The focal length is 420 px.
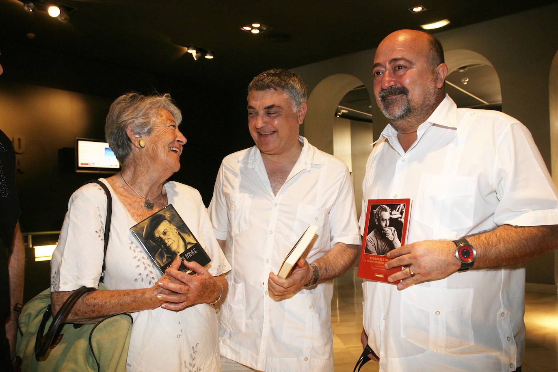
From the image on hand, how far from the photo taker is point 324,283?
83.7 inches

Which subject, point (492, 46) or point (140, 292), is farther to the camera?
point (492, 46)

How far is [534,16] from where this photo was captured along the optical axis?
20.7 ft

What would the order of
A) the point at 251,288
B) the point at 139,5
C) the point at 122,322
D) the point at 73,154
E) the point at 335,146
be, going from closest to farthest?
the point at 122,322 < the point at 251,288 < the point at 139,5 < the point at 73,154 < the point at 335,146

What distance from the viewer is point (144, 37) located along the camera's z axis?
6988mm

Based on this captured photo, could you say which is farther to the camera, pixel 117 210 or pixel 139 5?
pixel 139 5

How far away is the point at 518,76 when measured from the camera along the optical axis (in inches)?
255

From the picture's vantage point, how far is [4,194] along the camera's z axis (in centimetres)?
153

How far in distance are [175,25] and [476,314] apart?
6156mm

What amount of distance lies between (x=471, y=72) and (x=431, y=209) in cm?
935

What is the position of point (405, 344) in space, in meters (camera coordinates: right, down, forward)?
(0.51, 0.64, 1.70)

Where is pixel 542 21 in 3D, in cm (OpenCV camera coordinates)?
(389, -243, 624)

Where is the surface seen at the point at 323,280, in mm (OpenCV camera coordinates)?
(207, 439, 1967)

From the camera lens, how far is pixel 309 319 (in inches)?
79.7

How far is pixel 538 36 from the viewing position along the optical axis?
20.6ft

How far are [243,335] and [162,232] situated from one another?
755 millimetres

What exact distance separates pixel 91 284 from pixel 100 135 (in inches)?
304

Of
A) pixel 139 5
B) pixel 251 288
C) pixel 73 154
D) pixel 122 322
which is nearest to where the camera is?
pixel 122 322

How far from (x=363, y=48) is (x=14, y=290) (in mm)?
7245

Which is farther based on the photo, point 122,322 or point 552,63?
point 552,63

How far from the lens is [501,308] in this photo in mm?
1623

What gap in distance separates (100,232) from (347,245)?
1166mm

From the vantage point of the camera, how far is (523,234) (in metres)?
1.46
